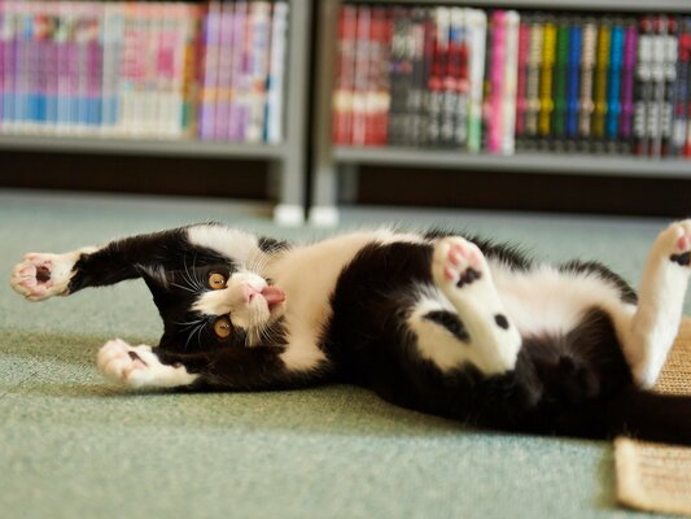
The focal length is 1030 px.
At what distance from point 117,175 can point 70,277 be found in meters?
2.00

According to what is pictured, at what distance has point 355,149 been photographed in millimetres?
2693

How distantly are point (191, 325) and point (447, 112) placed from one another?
1654 millimetres

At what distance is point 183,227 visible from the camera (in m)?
1.31

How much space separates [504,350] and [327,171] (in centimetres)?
187

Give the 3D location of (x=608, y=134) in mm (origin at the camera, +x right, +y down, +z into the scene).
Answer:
(682, -324, 2676)

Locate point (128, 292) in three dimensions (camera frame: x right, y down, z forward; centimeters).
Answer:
(-36, 6, 173)

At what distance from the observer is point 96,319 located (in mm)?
1509

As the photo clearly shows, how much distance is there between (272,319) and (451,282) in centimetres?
32

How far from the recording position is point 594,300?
43.2 inches

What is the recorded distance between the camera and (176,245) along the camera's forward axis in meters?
1.28

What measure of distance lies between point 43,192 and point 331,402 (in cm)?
223

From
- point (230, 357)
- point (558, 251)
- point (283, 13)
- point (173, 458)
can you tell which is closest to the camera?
point (173, 458)

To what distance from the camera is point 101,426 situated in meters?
0.97

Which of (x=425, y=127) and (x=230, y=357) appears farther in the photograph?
(x=425, y=127)

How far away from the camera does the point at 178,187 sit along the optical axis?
3.17 meters

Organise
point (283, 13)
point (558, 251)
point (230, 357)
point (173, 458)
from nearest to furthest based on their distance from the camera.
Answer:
point (173, 458) → point (230, 357) → point (558, 251) → point (283, 13)

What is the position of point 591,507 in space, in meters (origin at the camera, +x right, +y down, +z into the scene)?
(0.19, 0.19, 0.81)

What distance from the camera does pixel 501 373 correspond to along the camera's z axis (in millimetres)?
930

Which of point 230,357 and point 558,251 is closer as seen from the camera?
point 230,357

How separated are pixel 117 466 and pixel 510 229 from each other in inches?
77.2

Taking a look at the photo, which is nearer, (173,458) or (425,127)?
(173,458)

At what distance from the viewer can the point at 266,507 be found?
0.78 meters
